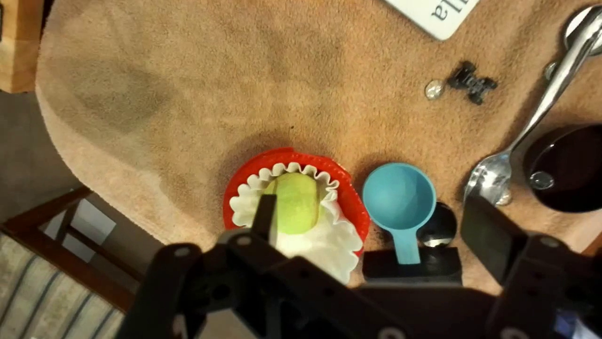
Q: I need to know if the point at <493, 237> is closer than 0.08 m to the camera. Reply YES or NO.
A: NO
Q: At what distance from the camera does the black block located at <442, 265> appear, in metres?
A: Looks like 0.34 m.
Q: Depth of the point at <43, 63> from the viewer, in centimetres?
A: It's about 37 cm away.
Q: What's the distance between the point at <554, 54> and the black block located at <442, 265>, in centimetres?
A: Roughly 22 cm.
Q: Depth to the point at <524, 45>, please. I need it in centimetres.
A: Somewhere near 30 cm.
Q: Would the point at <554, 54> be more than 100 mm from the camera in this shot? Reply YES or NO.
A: YES
